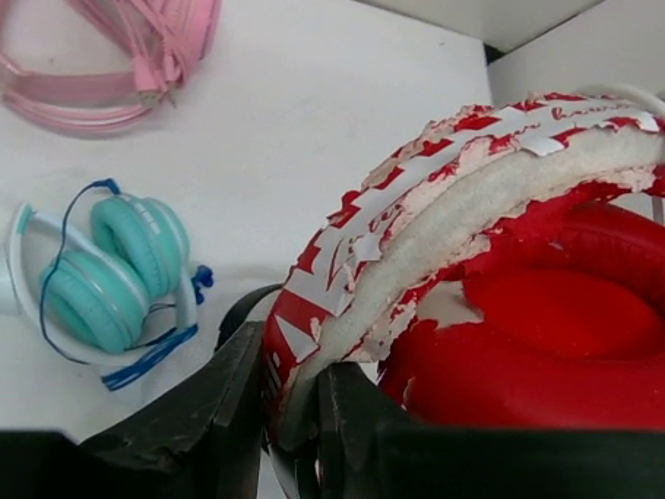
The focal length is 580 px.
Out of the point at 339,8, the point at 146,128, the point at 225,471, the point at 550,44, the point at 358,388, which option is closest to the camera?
the point at 225,471

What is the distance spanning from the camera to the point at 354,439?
0.075 meters

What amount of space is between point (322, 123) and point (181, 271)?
273 mm

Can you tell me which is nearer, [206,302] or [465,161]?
[465,161]

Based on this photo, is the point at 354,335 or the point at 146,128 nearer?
the point at 354,335

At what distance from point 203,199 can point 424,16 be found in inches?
16.98

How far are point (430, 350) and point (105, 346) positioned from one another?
0.360 m

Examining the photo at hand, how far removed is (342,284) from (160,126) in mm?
480

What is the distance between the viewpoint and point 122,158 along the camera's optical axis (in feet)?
1.688

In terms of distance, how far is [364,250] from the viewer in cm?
10.9

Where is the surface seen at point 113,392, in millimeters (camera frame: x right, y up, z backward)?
(-180, -118, -460)

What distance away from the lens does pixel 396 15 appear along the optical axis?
0.773 meters

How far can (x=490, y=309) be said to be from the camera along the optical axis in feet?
0.413

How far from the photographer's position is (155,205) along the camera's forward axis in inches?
17.95

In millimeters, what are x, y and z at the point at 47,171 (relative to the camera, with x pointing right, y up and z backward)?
(-239, 65, -474)

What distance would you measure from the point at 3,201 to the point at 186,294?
162 millimetres

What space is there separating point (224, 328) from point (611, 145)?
41.4cm

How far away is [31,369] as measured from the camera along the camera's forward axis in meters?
0.439

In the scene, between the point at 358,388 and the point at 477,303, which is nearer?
the point at 358,388

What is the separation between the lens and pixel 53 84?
439 millimetres

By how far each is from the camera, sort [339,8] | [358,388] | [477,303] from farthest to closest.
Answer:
1. [339,8]
2. [477,303]
3. [358,388]

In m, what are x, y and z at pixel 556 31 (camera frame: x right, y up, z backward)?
(0.319, 0.310, -0.838)

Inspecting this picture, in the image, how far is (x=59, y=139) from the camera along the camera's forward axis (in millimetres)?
485
